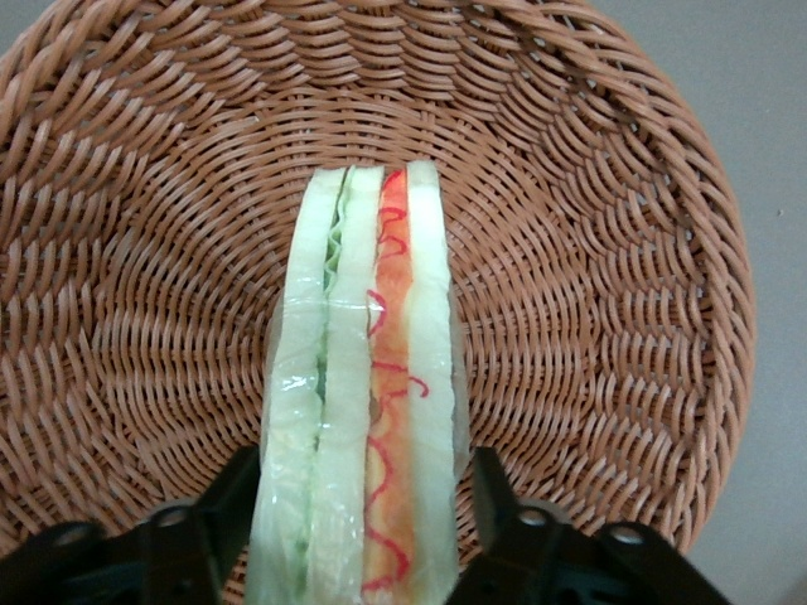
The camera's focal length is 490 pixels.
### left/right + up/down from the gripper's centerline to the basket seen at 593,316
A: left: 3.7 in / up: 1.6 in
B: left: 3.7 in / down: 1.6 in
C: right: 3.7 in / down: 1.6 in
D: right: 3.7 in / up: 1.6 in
D

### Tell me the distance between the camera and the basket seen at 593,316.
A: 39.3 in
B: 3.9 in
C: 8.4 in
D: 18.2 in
C

